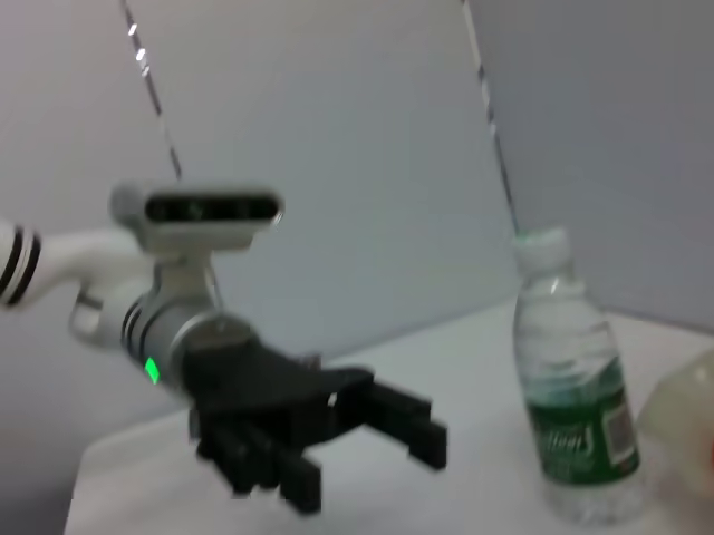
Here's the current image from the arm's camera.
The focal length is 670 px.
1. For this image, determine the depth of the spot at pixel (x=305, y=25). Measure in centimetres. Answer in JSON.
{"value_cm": 81.1}
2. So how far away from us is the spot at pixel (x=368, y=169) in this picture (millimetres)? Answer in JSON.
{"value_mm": 853}
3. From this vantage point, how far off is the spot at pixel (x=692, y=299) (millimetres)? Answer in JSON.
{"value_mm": 656}
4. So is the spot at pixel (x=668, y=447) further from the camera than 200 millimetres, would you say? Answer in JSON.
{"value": true}
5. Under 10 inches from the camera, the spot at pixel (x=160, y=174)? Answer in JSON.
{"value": false}
